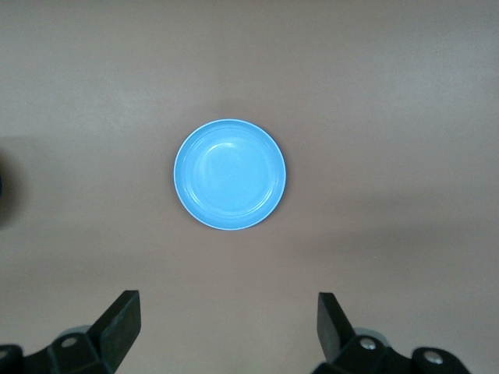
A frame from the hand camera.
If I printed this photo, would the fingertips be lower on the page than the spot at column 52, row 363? no
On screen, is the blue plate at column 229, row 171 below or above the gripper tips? above
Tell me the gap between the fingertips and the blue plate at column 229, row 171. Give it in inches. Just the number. 15.8
